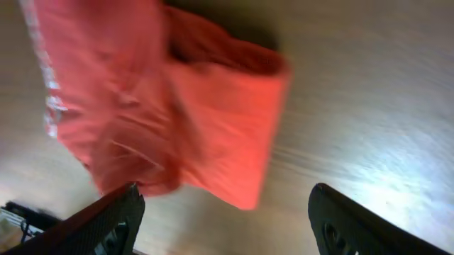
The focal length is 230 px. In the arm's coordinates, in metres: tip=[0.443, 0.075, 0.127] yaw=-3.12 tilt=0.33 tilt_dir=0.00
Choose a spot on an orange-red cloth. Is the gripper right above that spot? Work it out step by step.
Orange-red cloth: at (167, 89)
Spot straight below the gripper: (266, 124)
Gap right in the image ~ -0.076 m
Gap up in the image ~ 0.024 m
Image right, in the arm's axes = (cos(yaw), sin(yaw)) = (cos(-3.12), sin(-3.12)) = (-1.000, -0.022)
Image up, in the arm's axes = (-sin(yaw), cos(yaw)) = (0.022, -1.000)
Move = gap right * image right + gap up * image up = -0.076 * (-1.000, -0.022) + 0.024 * (0.022, -1.000) = (0.077, -0.022) m
Target = tip + move = (0.443, 0.075) + (0.077, -0.022) = (0.520, 0.053) m
Distance to move = sqrt(0.077**2 + (-0.022)**2) = 0.080 m
Lined up (within 0.02 m)? 0.080 >= 0.02, so no
